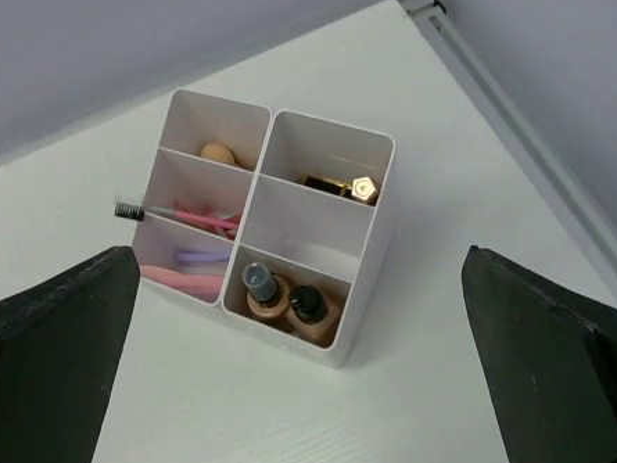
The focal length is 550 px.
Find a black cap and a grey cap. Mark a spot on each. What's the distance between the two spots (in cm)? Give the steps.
Black cap: pixel (308, 302), depth: about 37.6 cm
Grey cap: pixel (259, 280), depth: about 38.8 cm
Gap across the image: about 3.7 cm
Depth gap = 38.8 - 37.6 = 1.2 cm
Distance = sqrt(gap across the image^2 + depth gap^2) = sqrt(3.7^2 + 1.2^2) = 3.9 cm
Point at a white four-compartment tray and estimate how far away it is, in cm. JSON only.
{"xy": [323, 240], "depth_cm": 47.7}
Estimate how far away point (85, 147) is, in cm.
62.0
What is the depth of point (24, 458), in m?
0.091
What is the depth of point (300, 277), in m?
0.413
